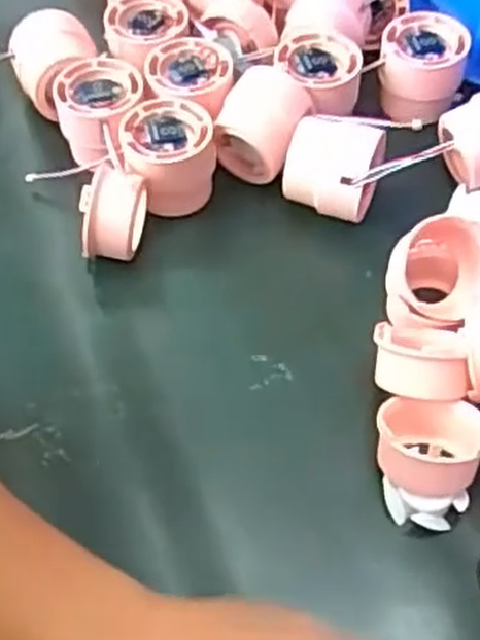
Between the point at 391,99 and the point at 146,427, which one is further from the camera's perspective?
the point at 391,99

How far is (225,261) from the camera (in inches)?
19.36

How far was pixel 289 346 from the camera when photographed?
45.2 cm

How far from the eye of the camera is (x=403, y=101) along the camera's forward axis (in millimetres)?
542

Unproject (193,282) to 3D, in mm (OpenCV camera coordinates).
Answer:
(-27, -21, 485)

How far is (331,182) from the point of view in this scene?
48.5 centimetres

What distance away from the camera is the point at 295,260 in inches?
19.24

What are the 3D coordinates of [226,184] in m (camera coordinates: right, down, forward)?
(-0.008, -0.082, 0.518)

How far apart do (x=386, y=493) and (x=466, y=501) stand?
0.04 metres

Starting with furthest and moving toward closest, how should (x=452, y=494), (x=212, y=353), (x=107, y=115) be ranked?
(x=107, y=115), (x=212, y=353), (x=452, y=494)

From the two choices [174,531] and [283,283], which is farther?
[283,283]

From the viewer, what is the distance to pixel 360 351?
0.44 meters

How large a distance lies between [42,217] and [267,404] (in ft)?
0.66

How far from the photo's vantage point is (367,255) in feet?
1.59

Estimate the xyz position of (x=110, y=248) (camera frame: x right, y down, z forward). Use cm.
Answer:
(-7.4, -4.0, 47.4)

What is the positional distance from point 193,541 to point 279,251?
18.5 centimetres

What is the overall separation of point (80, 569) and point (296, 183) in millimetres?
278

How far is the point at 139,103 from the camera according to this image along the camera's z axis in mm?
505

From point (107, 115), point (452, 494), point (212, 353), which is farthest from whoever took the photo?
point (107, 115)

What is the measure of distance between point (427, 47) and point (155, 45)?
172 mm

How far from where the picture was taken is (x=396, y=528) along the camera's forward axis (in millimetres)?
388

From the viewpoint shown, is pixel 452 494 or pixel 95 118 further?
pixel 95 118

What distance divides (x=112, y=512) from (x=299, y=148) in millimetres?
237
